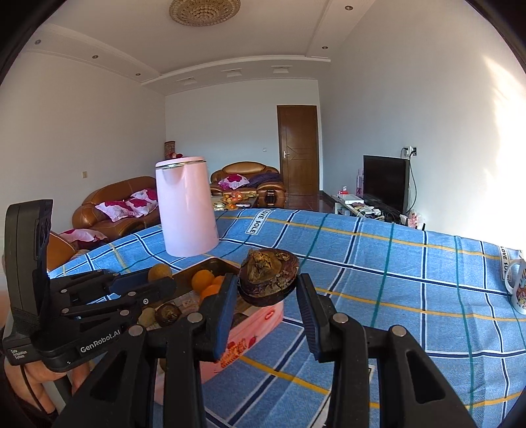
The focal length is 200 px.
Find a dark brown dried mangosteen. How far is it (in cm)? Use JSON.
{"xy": [268, 277], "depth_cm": 11.4}
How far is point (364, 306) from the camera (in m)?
0.250
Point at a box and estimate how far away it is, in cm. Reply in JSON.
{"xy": [263, 321], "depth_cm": 21.2}
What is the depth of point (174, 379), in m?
0.042
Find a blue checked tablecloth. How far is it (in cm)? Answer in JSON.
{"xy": [411, 273], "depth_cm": 28.5}
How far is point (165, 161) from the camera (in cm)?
37.1
